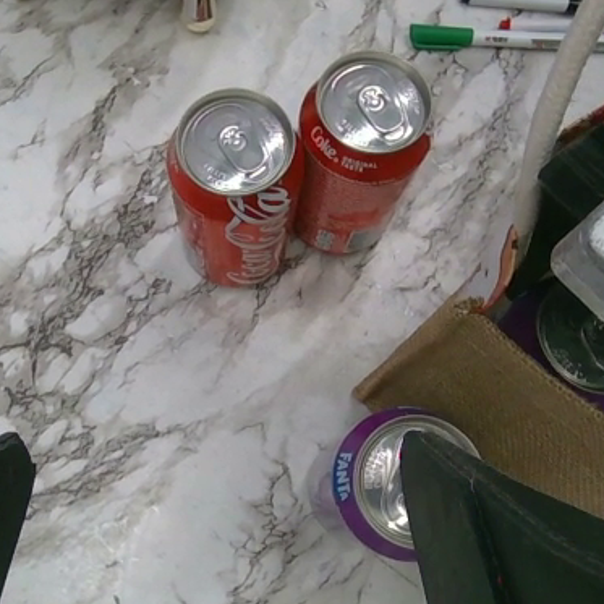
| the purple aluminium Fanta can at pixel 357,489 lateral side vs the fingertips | Right. |
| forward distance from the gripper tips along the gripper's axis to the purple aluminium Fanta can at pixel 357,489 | 1.7 in. |
